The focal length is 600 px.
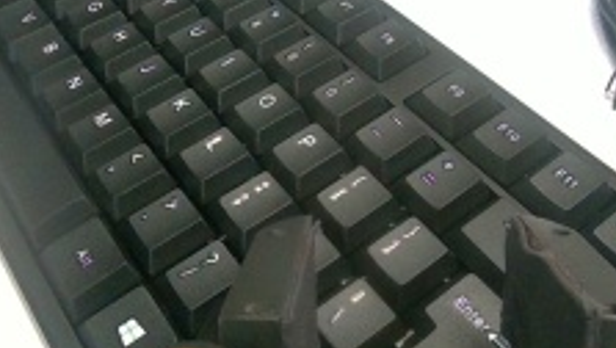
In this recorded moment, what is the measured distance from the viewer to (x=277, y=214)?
0.14 metres

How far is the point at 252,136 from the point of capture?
0.518 feet

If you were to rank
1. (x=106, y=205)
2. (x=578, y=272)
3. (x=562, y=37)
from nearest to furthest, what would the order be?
(x=578, y=272) → (x=106, y=205) → (x=562, y=37)

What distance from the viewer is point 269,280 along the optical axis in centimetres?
8.1

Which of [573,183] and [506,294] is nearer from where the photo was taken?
[506,294]

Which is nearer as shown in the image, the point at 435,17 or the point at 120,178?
the point at 120,178

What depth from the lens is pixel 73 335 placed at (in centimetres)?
13.1

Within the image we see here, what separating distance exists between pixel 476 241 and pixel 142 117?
0.10m

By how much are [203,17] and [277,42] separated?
0.086ft

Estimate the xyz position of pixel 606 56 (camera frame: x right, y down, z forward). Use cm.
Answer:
(9.9, -3.9, 19.6)

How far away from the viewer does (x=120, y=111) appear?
168 mm

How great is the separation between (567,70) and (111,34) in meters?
0.14

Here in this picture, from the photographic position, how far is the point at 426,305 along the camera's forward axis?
0.399 ft

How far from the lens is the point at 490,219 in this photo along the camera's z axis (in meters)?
0.13

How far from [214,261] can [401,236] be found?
42 mm

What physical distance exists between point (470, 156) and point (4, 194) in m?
0.12

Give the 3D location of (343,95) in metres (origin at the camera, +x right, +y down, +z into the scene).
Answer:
(0.010, -0.020, 0.161)

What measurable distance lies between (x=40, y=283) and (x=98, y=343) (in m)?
0.03

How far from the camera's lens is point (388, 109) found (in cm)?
15.9

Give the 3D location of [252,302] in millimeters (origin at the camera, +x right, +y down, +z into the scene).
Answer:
(-7, 16, 76)

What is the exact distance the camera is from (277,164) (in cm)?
15.1

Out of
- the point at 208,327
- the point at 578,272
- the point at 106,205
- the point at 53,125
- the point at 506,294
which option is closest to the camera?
the point at 578,272
